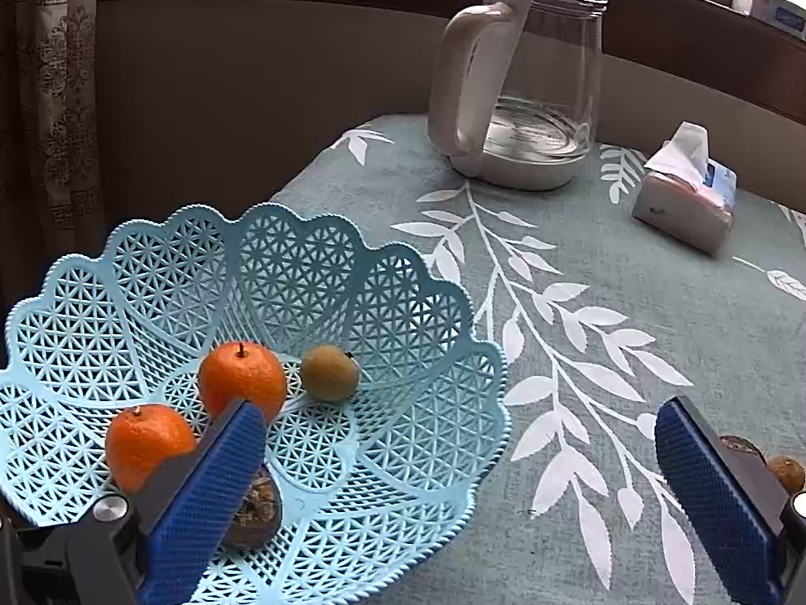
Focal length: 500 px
| gripper opening for the small yellow-green fruit at x=328, y=373 | 29 mm. |
| the blue lattice basket at x=379, y=292 to the small yellow-green fruit at x=328, y=373 dist | 56 mm. |
| far object the blue lattice basket at x=379, y=292 vs the small yellow-green fruit at x=328, y=373 | The blue lattice basket. |
